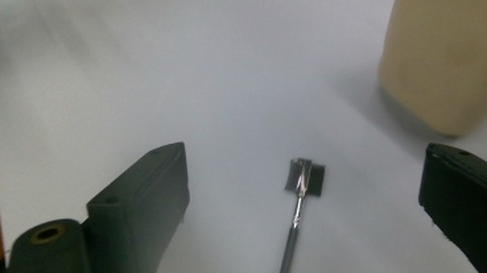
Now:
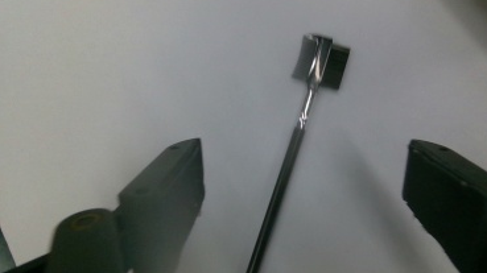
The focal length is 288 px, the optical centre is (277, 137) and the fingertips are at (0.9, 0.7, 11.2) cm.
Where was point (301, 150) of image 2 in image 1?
[298, 244]
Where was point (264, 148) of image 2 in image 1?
[266, 247]
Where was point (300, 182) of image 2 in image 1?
[300, 267]
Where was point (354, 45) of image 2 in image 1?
[327, 164]
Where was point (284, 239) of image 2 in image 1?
out of view
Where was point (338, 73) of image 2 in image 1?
[318, 184]
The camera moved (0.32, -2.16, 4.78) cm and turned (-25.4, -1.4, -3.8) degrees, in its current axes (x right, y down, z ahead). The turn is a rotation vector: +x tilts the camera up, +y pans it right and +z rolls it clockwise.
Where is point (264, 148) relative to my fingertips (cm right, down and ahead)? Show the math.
Same point in image 1: (266, 247)
Lens distortion: small
With the camera's turn undone = (266, 247) rotated by (25.4, 1.4, 3.8) degrees = (271, 114)
Disparity in y = 114 − 148 = -34 px
Pixels from centre = 114 − 137 = -23 px
Depth = (focal length × move down − pixels from centre × move ahead) / disparity = (288 × (-2.16) − (-23) × 4.78) / (-34) = (-622.08 − (-109.94)) / (-34) = -512.14 / (-34) = 15.1 cm
Right of the camera = (x − centre x) × depth / focal length = (264 − 277) × 15.1 / 288 = -0.7 cm
Down from the camera = (y − centre y) × depth / focal length = (148 − 137) × 15.1 / 288 = 0.6 cm
From the fingertips = (right, down, depth) − fingertips = (-0.7, 0.6, 15.1) − (0.9, 0.7, 11.2) = (-1.6, -0.1, 3.9) cm
Would the fingertips close on that exact spot? no
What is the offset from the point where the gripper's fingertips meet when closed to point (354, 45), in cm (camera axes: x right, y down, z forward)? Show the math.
Same point in image 1: (327, 164)
Lens distortion: small
With the camera's turn undone = (327, 164) rotated by (25.4, 1.4, 3.8) degrees = (340, 36)
Disparity in x = 340 − 354 = -14 px
Pixels from centre = 340 − 277 = 63 px
Depth = (focal length × move right − pixels from centre × move ahead) / disparity = (288 × 0.32 − 63 × 4.78) / (-14) = (92.16 − 301.14) / (-14) = -208.98 / (-14) = 14.9 cm
Right of the camera = (x − centre x) × depth / focal length = (354 − 277) × 14.9 / 288 = 4.0 cm
Down from the camera = (y − centre y) × depth / focal length = (45 − 137) × 14.9 / 288 = -4.8 cm
From the fingertips = (right, down, depth) − fingertips = (4.0, -4.8, 14.9) − (0.9, 0.7, 11.2) = (3.1, -5.5, 3.7) cm
Would the fingertips close on that exact spot? no
